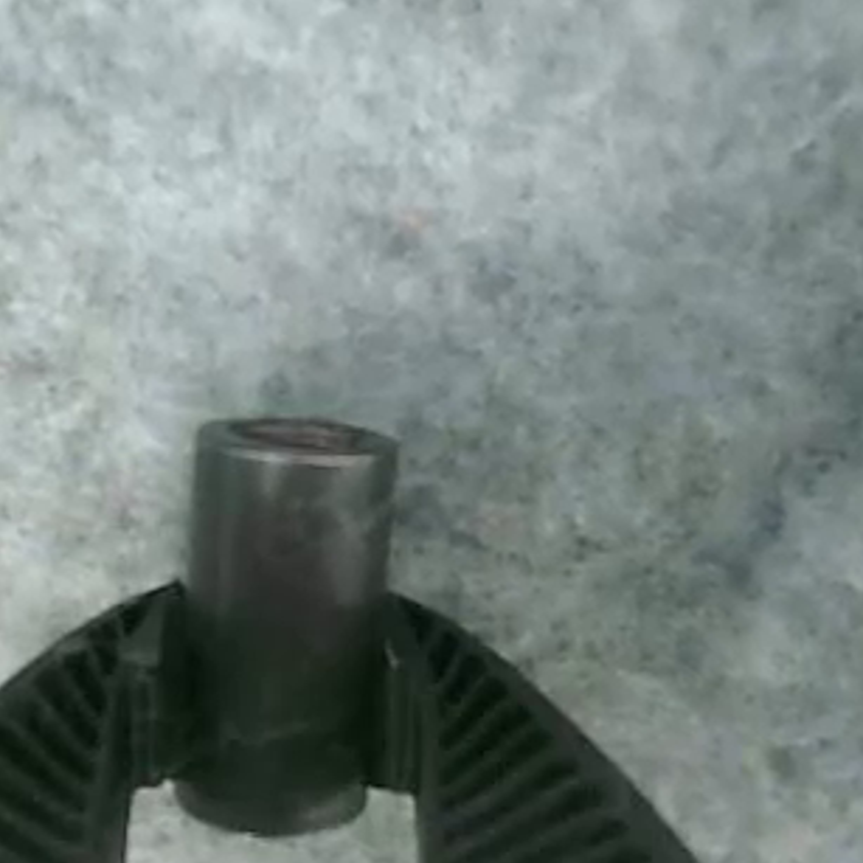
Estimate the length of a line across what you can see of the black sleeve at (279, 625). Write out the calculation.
Real size ≈ 1.7 cm
Endpoints: (189, 619), (379, 633)
Apparent size = √((379 − 189)² + (633 − 619)²) = 191 px
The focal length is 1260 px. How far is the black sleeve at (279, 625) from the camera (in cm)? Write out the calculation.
Depth = focal length × real size ÷ apparent size = 1260 × 1.7 ÷ 191 = 11.2 cm
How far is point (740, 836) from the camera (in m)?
0.132
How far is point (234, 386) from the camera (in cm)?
12.4
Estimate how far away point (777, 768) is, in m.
0.131
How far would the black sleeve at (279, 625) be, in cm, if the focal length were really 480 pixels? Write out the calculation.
Depth = focal length × real size ÷ apparent size = 480 × 1.7 ÷ 191 = 4.3 cm
